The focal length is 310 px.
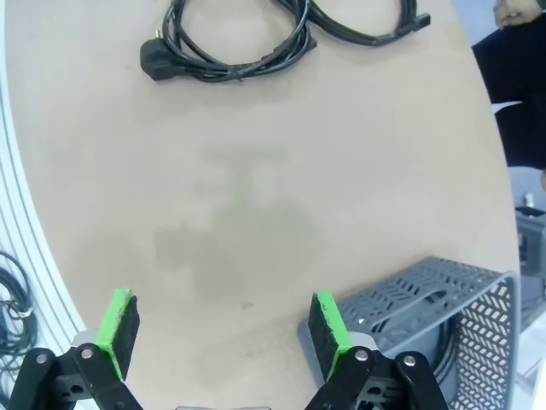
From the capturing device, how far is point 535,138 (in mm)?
504

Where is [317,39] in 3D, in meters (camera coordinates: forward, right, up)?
(0.304, 0.049, 0.190)

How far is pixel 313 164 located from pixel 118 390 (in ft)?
0.920

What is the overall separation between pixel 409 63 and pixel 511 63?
41.9 centimetres

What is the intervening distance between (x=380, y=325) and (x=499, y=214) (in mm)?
274

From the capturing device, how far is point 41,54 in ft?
0.836

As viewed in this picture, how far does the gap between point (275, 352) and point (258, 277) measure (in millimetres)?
94

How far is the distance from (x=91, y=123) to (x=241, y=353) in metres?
0.295

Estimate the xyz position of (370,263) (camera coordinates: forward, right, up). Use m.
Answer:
(0.338, 0.110, -0.057)

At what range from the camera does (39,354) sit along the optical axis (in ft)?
0.237

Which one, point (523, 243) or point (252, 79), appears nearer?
point (252, 79)

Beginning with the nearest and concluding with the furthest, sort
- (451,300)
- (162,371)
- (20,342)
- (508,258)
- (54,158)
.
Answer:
(451,300), (54,158), (162,371), (508,258), (20,342)

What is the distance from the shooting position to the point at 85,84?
270mm

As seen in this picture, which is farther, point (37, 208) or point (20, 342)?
point (20, 342)

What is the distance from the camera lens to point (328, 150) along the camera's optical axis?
318 mm

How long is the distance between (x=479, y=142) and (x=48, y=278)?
0.690m

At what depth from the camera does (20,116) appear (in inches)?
10.19

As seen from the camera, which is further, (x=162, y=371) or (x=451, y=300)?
(x=162, y=371)

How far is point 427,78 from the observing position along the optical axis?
12.99 inches

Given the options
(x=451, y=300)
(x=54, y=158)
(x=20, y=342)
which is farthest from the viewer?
(x=20, y=342)

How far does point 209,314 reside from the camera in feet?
1.027

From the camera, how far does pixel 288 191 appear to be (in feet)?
1.033

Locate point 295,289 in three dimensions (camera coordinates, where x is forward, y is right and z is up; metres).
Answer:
(0.326, 0.024, -0.083)
